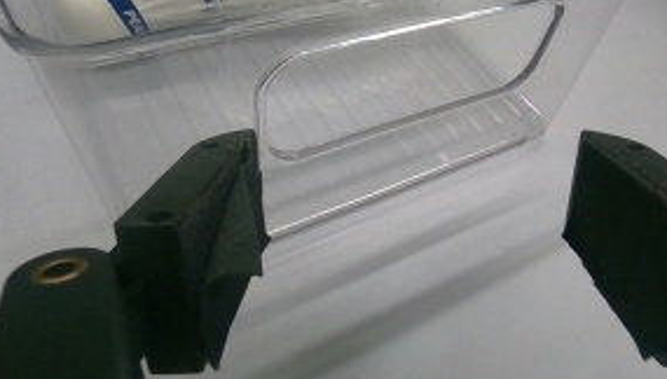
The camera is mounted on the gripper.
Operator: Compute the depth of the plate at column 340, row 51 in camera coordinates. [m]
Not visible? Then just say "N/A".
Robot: N/A
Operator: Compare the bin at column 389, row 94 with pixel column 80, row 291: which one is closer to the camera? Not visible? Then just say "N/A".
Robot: Pixel column 80, row 291
